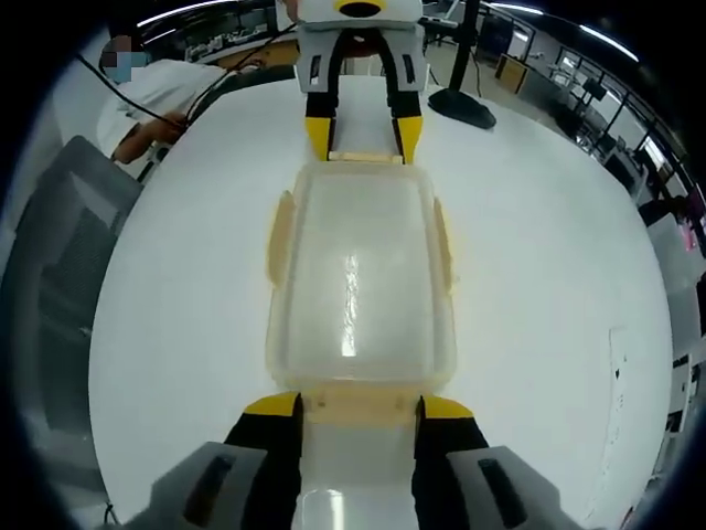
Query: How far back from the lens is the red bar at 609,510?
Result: I can't spot any red bar.
Query: How far away from the viewer does pixel 169,264 sit?
Result: It's roughly 6.0 in from the lens.
Query: Let me know the depth of pixel 328,127.
Result: The depth is 6.1 in.
Query: Locate the container and estimate the distance from the camera (inches).
Result: 353,276, 5.6 in
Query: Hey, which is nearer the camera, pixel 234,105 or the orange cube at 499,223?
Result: I don't see any orange cube in this image.
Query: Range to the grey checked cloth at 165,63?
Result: The camera can't see the grey checked cloth from here.
